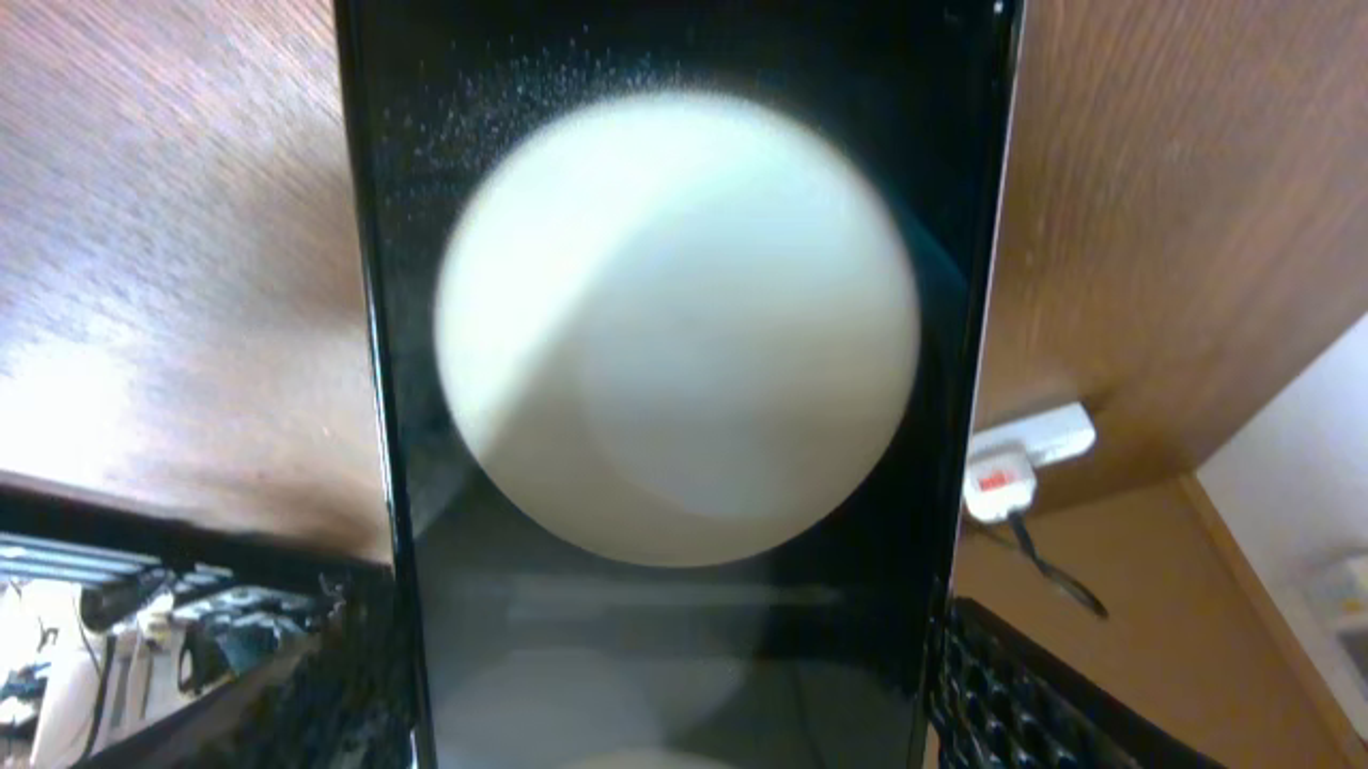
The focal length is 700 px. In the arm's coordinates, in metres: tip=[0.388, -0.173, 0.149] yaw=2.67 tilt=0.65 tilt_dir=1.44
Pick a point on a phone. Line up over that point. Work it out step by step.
Phone: at (601, 661)
Where the gripper would land: (678, 631)
Offset right in the picture ≈ -0.011 m
Offset up in the picture ≈ -0.002 m
Picture right, in the arm's axes = (cos(yaw), sin(yaw)) = (cos(2.67), sin(2.67)) = (-0.891, 0.454)
Picture up, in the arm's axes = (-sin(yaw), cos(yaw)) = (-0.454, -0.891)
Move = offset right · picture right + offset up · picture up = -0.011 · (-0.891, 0.454) + (-0.002) · (-0.454, -0.891) = (0.011, -0.003) m
Goal = tip + move = (0.388, -0.173) + (0.011, -0.003) = (0.399, -0.176) m
Distance to move = √(0.011² + (-0.003)²) = 0.011 m
Lined up before moving (within 0.02 m)? 0.011 < 0.02, so yes
